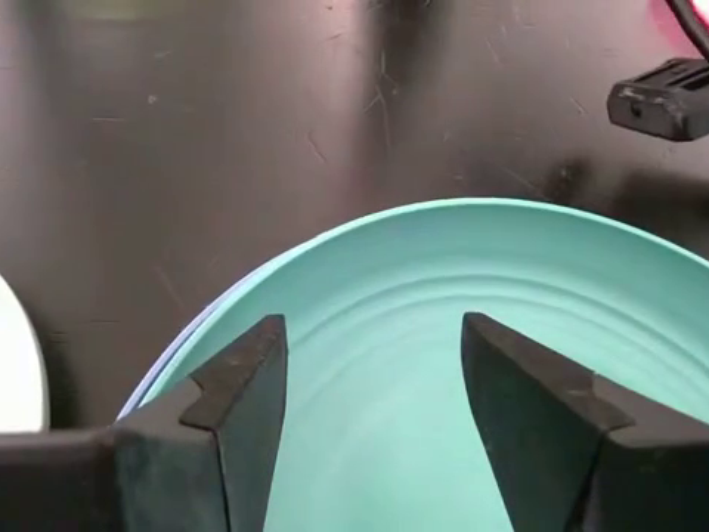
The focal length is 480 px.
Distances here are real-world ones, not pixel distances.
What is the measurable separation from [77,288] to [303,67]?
0.16 metres

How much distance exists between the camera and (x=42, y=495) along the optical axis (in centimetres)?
3.4

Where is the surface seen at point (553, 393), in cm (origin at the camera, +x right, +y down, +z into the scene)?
(2.9, 1.9, 7.1)

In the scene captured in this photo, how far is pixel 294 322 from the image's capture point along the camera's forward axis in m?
0.15

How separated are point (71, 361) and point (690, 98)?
269 mm

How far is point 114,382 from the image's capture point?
0.510 feet

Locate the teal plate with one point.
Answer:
(519, 325)

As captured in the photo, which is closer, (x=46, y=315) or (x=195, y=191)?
(x=46, y=315)

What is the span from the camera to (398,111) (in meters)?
0.25

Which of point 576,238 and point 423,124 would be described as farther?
point 423,124

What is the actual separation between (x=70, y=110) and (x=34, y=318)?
103mm

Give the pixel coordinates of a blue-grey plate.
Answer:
(172, 371)

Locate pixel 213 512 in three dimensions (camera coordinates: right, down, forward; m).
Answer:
(-0.017, 0.030, 0.057)

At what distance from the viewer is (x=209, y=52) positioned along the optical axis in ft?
0.80

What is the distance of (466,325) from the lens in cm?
10.4

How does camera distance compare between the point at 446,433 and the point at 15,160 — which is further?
the point at 15,160

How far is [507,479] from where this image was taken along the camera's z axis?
0.09 m

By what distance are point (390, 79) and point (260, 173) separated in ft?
0.32

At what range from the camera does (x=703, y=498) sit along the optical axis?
4.8 cm
